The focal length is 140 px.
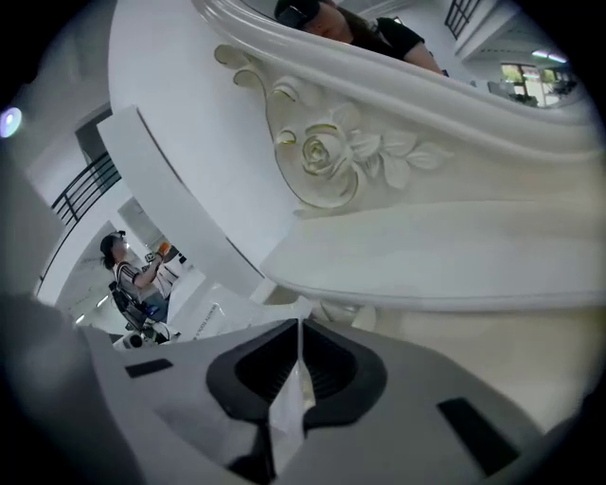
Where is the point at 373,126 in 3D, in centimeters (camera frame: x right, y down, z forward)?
(7.2, -12.3, 11.2)

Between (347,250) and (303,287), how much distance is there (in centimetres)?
6.2

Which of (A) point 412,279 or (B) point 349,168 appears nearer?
(A) point 412,279

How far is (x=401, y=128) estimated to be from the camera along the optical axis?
99 mm

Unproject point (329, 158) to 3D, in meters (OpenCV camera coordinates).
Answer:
(0.031, -0.098, 0.144)

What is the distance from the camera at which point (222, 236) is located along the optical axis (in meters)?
0.780

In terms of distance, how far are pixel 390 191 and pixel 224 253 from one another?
2.848ft

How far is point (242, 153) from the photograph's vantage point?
285mm

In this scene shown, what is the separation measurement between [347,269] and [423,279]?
0.214 feet

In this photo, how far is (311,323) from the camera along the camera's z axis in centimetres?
9.7

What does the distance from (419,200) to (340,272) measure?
128 mm

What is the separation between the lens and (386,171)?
13.7cm

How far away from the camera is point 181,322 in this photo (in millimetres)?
609

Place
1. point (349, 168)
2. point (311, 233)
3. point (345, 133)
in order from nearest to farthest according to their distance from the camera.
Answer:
point (345, 133) → point (349, 168) → point (311, 233)

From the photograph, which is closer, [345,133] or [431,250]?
[431,250]

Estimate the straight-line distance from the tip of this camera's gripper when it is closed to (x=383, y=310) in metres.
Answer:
0.130

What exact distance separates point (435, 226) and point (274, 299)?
0.224 metres

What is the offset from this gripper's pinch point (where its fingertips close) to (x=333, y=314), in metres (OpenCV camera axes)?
(0.051, 0.045, 0.084)

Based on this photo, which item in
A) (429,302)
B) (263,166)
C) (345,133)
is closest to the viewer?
(429,302)

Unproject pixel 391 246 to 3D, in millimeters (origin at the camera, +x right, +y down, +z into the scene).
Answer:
(85, 0, 124)

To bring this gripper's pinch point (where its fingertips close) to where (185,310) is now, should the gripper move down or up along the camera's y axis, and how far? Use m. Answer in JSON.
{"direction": "down", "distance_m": 0.306}

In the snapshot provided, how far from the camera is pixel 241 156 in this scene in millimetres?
293

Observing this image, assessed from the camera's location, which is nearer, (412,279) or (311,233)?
(412,279)

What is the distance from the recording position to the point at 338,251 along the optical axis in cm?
16.0

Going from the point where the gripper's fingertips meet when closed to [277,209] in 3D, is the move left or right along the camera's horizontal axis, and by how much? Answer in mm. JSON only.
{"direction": "left", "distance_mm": 57}

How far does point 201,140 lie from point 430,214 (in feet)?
1.804

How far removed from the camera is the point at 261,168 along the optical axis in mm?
288
